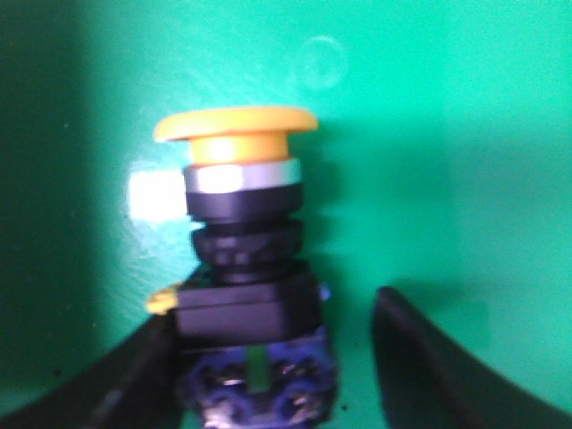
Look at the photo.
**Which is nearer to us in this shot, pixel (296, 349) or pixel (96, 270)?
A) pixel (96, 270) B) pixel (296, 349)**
B

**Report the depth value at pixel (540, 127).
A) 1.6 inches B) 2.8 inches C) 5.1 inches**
C

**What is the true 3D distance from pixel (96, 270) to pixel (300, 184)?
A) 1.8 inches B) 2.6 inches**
B

